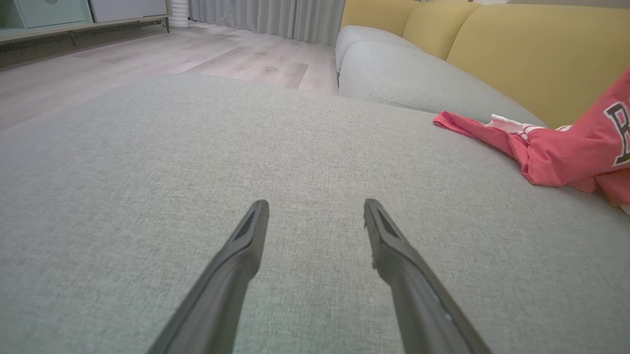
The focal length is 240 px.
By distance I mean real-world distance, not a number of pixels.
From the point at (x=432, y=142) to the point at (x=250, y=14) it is 148.4 inches.
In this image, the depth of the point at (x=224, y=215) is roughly 6.7 inches.
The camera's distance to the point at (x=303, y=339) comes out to 5.0 inches.
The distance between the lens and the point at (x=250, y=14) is 123.4 inches.
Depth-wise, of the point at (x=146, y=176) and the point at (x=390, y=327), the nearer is the point at (x=390, y=327).
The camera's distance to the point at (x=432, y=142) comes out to 11.8 inches.
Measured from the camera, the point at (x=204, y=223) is 6.5 inches away.
